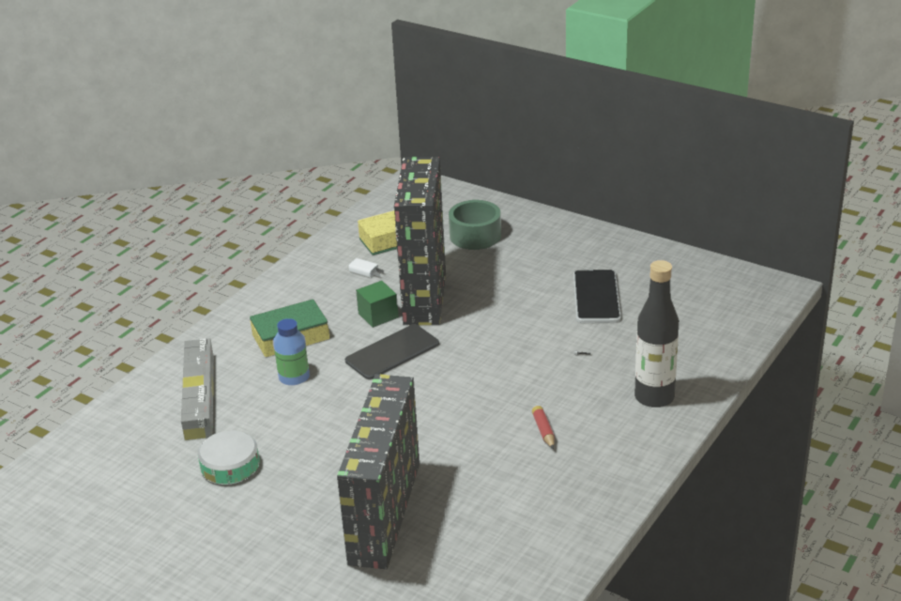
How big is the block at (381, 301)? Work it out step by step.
Real size ≈ 6.9 cm
Edges: (358, 310), (396, 296)
Size in pixels = √((396 − 358)² + (310 − 296)²) = 40 px
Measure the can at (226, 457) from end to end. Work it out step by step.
Real size ≈ 8.4 cm
Edges: (198, 457), (258, 457)
Size in pixels = 258 − 198 = 60 px
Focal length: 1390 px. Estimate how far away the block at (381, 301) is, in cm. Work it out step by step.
Distance from the camera = focal length × real size / size in pixels = 1390 × 6.9 / 40 = 239.8 cm
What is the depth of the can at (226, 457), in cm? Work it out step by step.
Distance from the camera = focal length × real size / size in pixels = 1390 × 8.4 / 60 = 194.6 cm
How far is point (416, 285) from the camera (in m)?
2.223
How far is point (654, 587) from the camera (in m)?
2.930
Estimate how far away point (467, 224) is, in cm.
242.9
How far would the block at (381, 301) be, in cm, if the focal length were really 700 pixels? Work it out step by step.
Distance from the camera = focal length × real size / size in pixels = 700 × 6.9 / 40 = 120.8 cm
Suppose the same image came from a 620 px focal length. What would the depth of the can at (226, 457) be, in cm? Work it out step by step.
Distance from the camera = focal length × real size / size in pixels = 620 × 8.4 / 60 = 86.8 cm
